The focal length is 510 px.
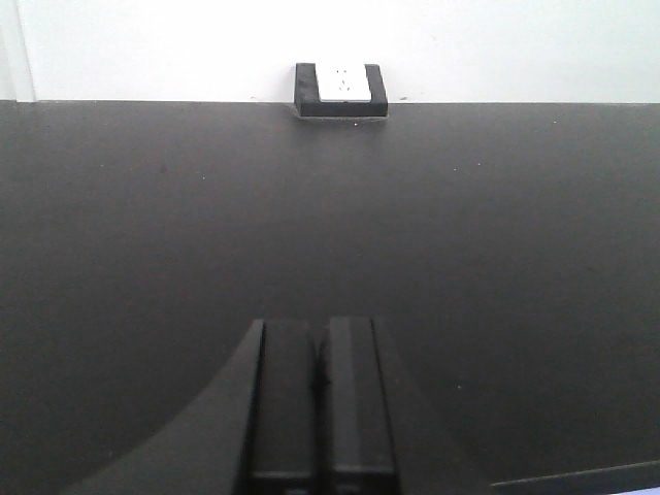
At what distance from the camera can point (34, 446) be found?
0.889 feet

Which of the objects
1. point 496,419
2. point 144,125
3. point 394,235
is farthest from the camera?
point 144,125

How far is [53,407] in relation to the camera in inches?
11.55

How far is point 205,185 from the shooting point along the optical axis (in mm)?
574

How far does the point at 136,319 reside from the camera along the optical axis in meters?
0.365

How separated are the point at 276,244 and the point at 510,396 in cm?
23.4

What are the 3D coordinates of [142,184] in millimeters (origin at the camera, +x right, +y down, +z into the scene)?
(-195, -48, 569)

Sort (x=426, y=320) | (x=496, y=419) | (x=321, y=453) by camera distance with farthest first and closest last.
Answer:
1. (x=426, y=320)
2. (x=496, y=419)
3. (x=321, y=453)

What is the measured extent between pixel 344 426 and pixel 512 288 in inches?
14.86

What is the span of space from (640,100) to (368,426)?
3.808 ft

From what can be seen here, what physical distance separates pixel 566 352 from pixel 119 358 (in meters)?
0.302

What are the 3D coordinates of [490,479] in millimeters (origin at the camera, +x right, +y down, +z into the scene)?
(90, 132, 269)

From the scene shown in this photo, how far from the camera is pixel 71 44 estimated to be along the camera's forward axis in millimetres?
791

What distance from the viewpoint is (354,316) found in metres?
0.382

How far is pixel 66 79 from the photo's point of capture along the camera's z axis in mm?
814

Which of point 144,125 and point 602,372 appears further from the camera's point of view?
point 144,125

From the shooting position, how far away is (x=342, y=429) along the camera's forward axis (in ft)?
0.264

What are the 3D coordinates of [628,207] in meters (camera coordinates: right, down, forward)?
(0.347, -0.022, 0.577)

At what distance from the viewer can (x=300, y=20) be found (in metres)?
0.831

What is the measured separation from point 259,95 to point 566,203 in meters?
0.524

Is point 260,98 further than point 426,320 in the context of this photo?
Yes

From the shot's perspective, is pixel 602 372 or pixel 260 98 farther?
pixel 260 98

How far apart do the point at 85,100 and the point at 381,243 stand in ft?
1.973
